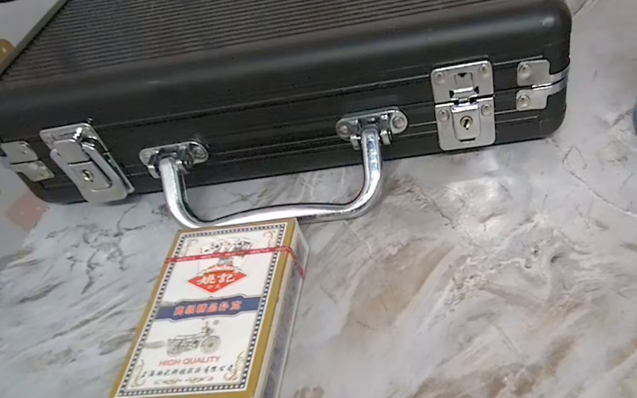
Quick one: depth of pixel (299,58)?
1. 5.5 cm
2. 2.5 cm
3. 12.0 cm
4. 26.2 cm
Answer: 4
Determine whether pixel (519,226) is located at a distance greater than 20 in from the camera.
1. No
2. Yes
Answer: 1
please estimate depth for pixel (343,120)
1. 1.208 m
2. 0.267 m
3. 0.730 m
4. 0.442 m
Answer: 2
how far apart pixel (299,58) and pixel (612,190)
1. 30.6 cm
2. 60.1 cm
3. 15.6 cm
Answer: 3
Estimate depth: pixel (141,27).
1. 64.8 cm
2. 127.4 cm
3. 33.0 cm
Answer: 3
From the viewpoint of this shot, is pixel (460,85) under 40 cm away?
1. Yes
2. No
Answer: 1
